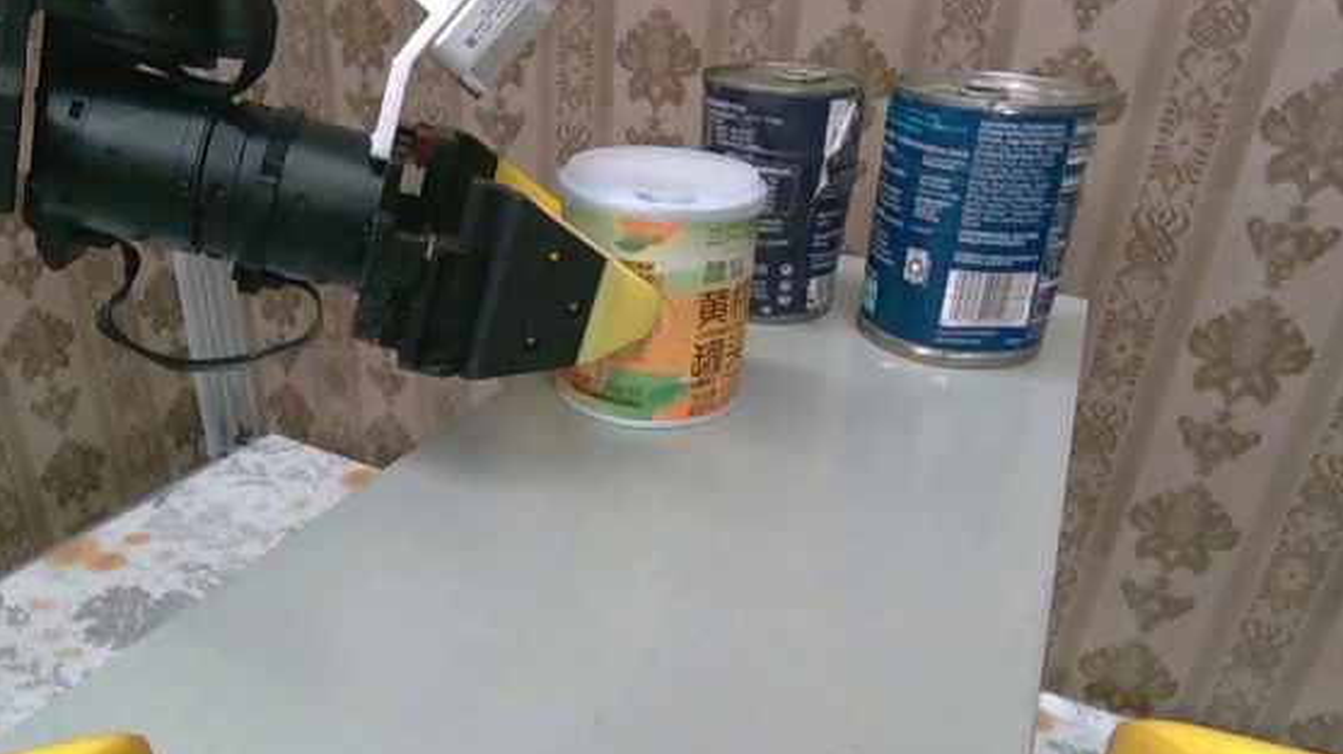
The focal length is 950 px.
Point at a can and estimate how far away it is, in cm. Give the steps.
Pixel: (986, 151)
Endpoints: (956, 367), (997, 72)
Apparent span = sqrt((997 - 956)^2 + (367 - 72)^2) = 298 px
Real span ≈ 12.6 cm
Depth = focal length * real span / apparent span = 950 * 12.6 / 298 = 40.2 cm
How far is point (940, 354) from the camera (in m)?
0.41
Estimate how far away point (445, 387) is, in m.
0.93
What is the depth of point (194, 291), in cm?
99.1
